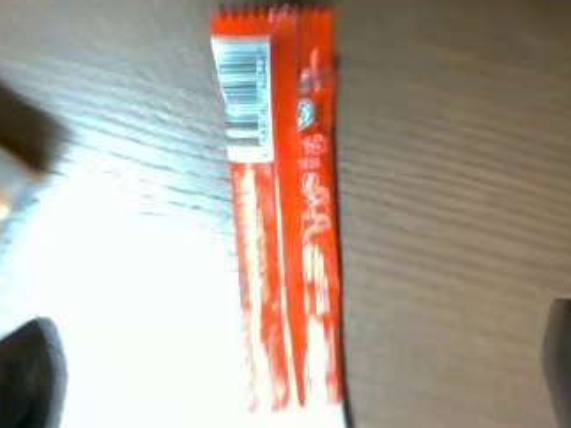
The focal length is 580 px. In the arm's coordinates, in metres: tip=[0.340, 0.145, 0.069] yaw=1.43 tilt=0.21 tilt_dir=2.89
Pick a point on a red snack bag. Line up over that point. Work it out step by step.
Red snack bag: at (273, 43)
Where the gripper would land: (285, 215)
Error right in the image ≈ -0.004 m
Error up in the image ≈ 0.049 m
Image right, in the arm's axes = (cos(yaw), sin(yaw)) = (cos(1.43), sin(1.43)) = (0.140, 0.990)
Image up, in the arm's axes = (-sin(yaw), cos(yaw)) = (-0.990, 0.140)
Move = error right × image right + error up × image up = -0.004 × (0.140, 0.990) + 0.049 × (-0.990, 0.140) = (-0.049, 0.003) m
Goal = tip + move = (0.340, 0.145) + (-0.049, 0.003) = (0.291, 0.148) m
Distance to move = √((-0.049)² + 0.003²) = 0.049 m
Lined up before moving (within 0.02 m)? 0.049 ≥ 0.02, so no
